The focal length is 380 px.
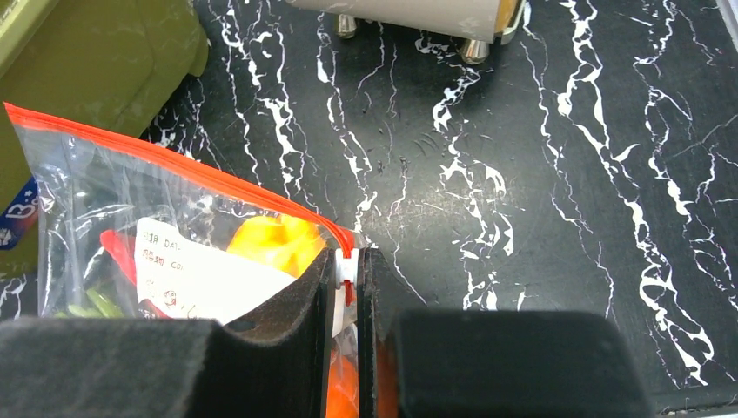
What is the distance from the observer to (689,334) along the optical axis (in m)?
0.289

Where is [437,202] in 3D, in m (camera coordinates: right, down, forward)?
(0.060, -0.009, 0.334)

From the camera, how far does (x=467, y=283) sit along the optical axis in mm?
321

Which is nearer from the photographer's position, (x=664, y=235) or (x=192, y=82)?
(x=664, y=235)

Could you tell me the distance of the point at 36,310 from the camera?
1.276ft

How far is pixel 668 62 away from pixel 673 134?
0.207ft

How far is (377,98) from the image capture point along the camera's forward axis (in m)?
0.355

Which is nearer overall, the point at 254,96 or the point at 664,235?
the point at 664,235

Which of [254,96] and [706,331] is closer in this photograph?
[706,331]

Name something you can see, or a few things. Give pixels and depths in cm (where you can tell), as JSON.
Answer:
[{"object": "yellow pepper", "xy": [274, 239]}, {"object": "small white slider", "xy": [346, 266], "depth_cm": 13.7}]

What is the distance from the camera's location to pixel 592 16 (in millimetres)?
331

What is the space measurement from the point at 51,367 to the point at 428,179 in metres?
0.319

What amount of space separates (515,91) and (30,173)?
0.407 metres

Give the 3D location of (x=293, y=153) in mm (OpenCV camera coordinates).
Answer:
(-73, -57, 363)

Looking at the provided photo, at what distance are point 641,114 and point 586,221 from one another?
103 millimetres

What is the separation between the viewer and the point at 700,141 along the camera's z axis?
0.998 feet

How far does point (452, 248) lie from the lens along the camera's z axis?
0.327 metres

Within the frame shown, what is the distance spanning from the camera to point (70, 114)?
0.290 meters
